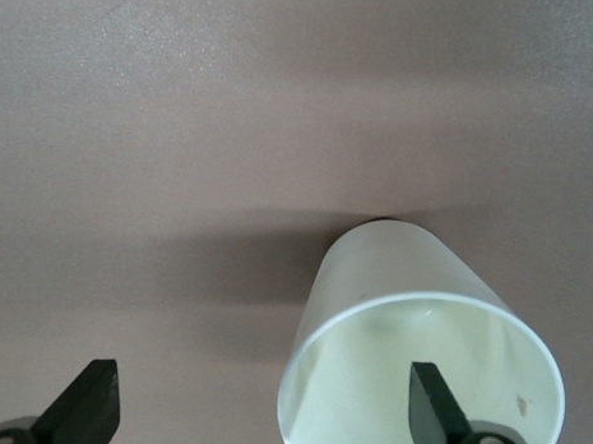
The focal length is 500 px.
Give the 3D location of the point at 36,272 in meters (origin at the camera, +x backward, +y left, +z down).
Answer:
(-0.223, 0.118, 0.023)

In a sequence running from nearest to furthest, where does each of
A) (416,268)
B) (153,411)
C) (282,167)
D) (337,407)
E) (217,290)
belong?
(416,268) → (337,407) → (282,167) → (217,290) → (153,411)

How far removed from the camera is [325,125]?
0.635 ft

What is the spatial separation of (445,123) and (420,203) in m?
0.034

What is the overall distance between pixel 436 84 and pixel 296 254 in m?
0.089

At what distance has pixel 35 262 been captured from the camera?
0.221m

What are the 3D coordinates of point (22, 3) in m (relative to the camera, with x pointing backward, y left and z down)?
(-0.183, 0.104, -0.083)

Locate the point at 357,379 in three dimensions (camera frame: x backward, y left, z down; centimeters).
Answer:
(-19.0, -2.3, 6.0)

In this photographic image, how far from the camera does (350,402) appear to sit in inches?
7.00

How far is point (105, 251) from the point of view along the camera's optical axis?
0.217 m

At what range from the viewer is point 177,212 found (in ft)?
0.687

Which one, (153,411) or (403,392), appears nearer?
(403,392)

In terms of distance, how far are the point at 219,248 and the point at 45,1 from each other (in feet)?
0.386

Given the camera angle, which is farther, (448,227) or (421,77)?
(448,227)

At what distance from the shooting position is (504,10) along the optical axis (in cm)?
17.6

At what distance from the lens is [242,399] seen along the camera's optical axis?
0.790 ft

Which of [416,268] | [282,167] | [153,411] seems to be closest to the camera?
[416,268]

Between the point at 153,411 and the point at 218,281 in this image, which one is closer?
the point at 218,281

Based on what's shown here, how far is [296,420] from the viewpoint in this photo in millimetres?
148

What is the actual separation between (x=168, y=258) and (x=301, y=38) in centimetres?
10.8

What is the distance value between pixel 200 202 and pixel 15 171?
0.080 metres

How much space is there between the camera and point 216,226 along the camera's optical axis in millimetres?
211

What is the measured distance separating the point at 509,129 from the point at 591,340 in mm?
105
